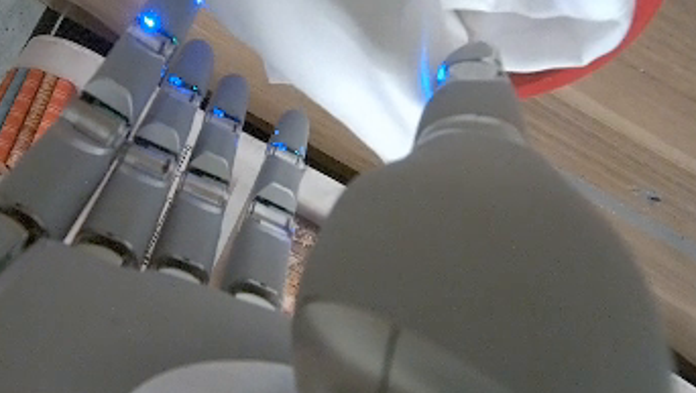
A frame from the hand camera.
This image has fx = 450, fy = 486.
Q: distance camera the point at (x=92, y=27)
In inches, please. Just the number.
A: 19.2
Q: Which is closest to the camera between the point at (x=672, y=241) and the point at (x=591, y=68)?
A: point at (x=591, y=68)
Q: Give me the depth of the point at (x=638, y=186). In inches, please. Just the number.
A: 13.3
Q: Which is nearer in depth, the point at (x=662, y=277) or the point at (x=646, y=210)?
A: point at (x=646, y=210)
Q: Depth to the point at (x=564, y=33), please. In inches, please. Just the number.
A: 6.5
